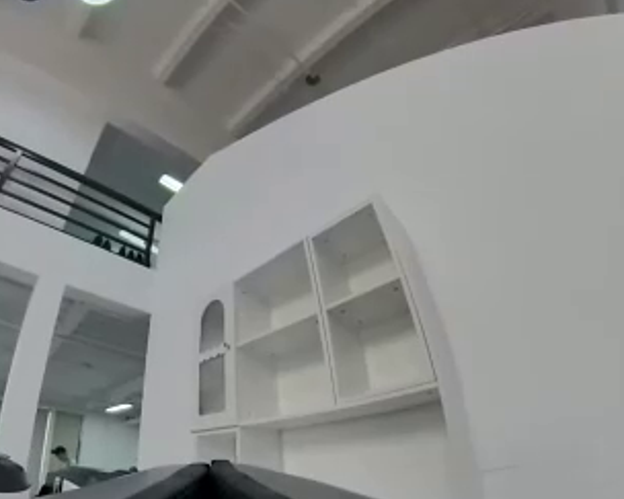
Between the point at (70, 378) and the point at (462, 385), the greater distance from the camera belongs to the point at (70, 378).
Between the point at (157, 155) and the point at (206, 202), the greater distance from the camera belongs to the point at (157, 155).
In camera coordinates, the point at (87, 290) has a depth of 1.87 m.
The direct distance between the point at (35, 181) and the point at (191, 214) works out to 1.52 m.
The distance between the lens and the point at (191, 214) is 2.48 m.
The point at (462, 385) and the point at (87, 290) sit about 2.32 m from each other.
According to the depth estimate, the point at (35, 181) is 2.09 m from the camera.
